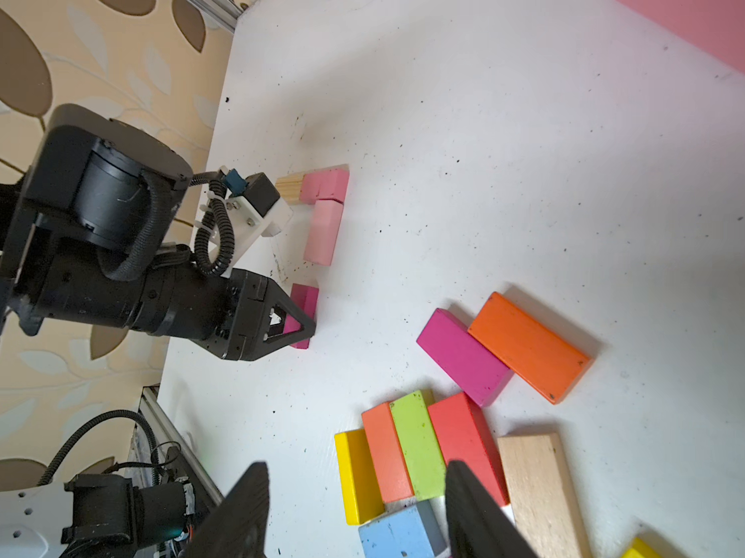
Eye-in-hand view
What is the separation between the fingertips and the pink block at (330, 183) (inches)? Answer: 11.2 inches
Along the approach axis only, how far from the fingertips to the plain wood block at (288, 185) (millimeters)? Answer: 333 millimeters
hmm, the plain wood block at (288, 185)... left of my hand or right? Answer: left
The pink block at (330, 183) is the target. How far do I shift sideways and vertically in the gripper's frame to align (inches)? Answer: 1.0 inches left, 1.2 inches up
